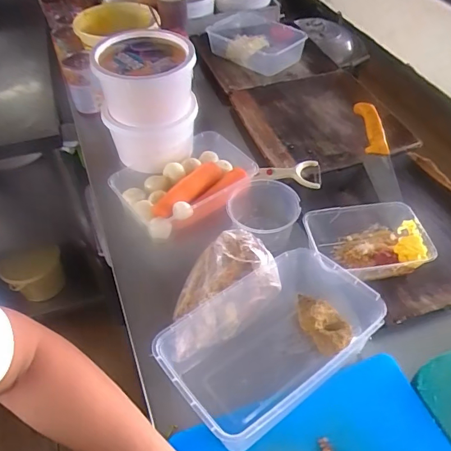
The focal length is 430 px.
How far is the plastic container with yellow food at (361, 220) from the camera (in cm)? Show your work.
Edges: (310, 247), (428, 235)
Real size ~ 18.1 cm
Size in pixels = sqrt((428 - 310)**2 + (247 - 235)**2) = 119 px
Depth = focal length * real size / size in pixels = 430 * 18.1 / 119 = 65.4 cm
